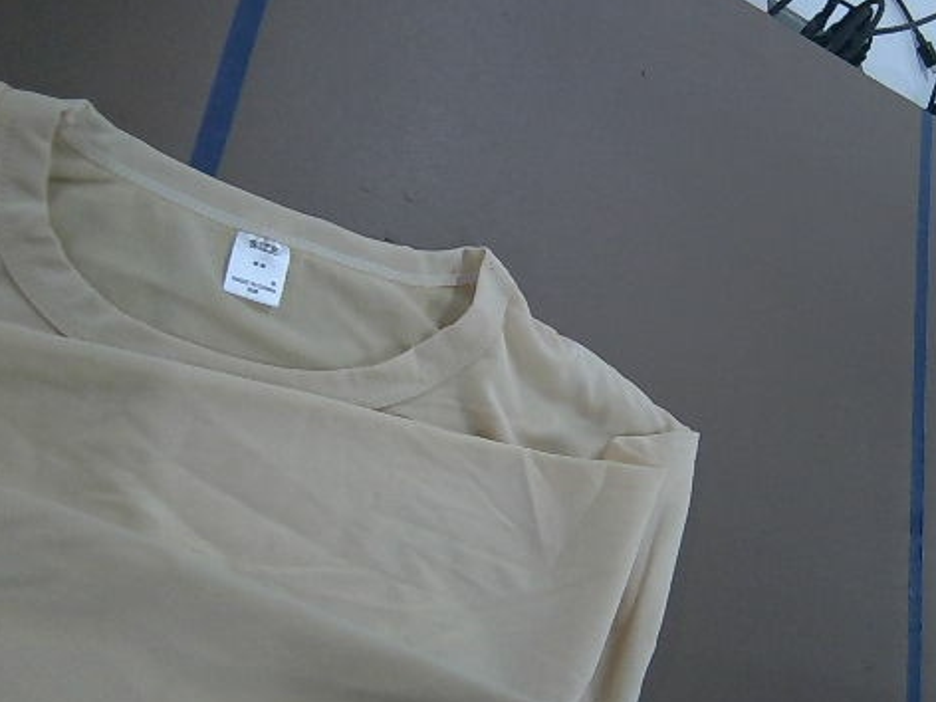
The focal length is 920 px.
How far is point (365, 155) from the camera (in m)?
0.38
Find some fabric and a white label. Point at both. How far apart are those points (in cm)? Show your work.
Fabric: pixel (306, 568), depth ≈ 33.0 cm
White label: pixel (256, 260), depth ≈ 34.4 cm
Gap across the image ≈ 11.4 cm
Depth gap = 34.4 − 33.0 = 1.4 cm
Straight-line distance = √(gap across the image² + depth gap²) = √(11.4² + 1.4²) = 11.5 cm
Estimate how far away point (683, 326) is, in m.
0.45
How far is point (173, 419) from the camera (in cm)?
31.6
